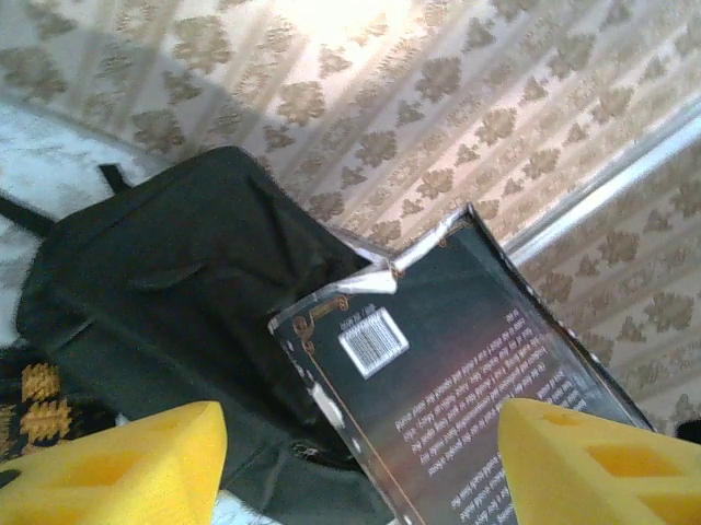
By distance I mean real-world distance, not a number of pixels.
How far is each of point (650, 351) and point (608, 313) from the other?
91 mm

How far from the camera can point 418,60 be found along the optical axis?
567 mm

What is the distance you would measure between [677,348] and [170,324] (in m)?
0.733

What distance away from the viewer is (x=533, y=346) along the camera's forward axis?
23.4cm

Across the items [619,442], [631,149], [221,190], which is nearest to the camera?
[619,442]

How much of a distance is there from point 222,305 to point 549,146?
63.5cm

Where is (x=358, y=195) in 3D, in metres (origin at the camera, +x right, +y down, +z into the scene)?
(0.008, -0.116, 0.728)

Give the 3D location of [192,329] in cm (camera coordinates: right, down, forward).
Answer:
(-11.8, 4.9, 31.1)

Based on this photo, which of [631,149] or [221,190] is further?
[631,149]

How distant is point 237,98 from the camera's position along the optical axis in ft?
1.825

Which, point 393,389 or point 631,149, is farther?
point 631,149

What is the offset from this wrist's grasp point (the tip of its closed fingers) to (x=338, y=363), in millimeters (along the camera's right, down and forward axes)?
(-9, 14, 112)

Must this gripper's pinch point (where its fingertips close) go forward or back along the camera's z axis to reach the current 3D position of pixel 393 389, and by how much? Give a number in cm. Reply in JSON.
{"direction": "forward", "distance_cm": 11.2}

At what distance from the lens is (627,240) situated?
761 mm

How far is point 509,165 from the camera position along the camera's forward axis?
0.747 meters

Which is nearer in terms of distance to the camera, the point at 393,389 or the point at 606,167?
the point at 393,389

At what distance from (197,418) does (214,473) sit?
17 millimetres

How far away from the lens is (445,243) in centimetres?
24.7

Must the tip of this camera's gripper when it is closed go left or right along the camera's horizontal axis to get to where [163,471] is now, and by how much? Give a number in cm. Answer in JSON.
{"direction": "left", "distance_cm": 3.2}

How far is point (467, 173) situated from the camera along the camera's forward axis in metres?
0.740

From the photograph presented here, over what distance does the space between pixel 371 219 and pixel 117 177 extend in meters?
0.418

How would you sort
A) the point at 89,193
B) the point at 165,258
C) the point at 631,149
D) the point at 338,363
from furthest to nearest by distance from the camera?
the point at 631,149, the point at 89,193, the point at 165,258, the point at 338,363

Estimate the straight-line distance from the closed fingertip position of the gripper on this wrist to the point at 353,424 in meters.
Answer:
0.109

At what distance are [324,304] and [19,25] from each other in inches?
19.41

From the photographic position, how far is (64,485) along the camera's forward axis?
65 millimetres

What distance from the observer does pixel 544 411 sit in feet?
0.269

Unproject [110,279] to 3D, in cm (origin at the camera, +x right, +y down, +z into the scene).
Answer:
(-17.2, 1.1, 29.8)
